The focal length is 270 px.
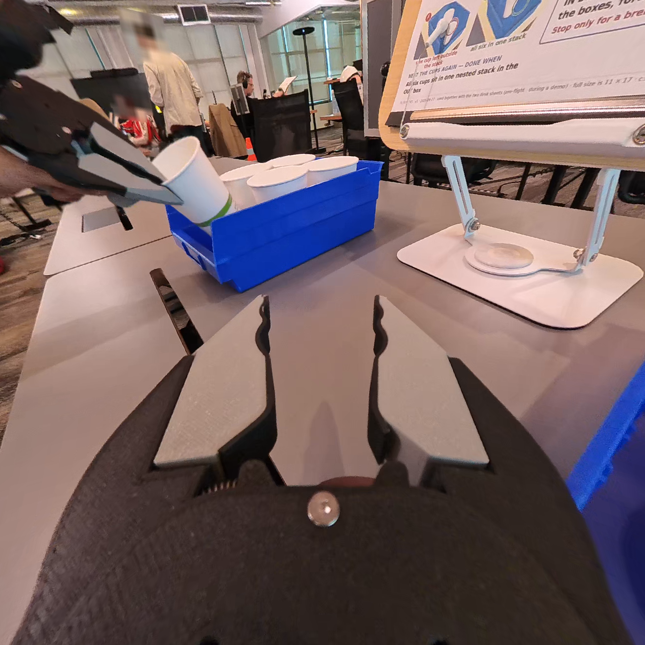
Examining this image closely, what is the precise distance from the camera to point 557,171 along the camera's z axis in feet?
6.281

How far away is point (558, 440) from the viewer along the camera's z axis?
0.576 ft

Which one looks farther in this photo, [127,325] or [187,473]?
[127,325]

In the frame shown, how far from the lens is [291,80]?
3.905 meters

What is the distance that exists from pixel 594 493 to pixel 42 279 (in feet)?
11.975

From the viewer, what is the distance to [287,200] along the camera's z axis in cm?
33.8

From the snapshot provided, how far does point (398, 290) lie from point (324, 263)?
0.425 ft

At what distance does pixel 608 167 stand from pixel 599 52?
0.240ft

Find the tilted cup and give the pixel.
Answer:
(195, 181)

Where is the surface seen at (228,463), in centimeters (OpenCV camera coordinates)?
(-2.2, 3.3, 6.4)

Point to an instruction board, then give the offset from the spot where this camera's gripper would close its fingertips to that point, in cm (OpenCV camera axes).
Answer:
[523, 70], offset (15.7, -18.2, 5.8)

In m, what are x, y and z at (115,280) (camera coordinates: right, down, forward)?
(-0.348, -0.070, 0.455)

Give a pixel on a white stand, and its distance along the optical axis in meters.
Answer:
[523,279], 0.306 meters

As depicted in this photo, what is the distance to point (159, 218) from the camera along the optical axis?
28.37 inches

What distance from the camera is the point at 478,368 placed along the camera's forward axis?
0.227m

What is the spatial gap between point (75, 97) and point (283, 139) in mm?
5963

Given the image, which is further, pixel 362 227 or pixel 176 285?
pixel 362 227

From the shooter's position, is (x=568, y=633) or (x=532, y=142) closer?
(x=568, y=633)

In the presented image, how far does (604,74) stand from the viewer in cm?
17.6

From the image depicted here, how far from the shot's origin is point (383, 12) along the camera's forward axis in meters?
0.660
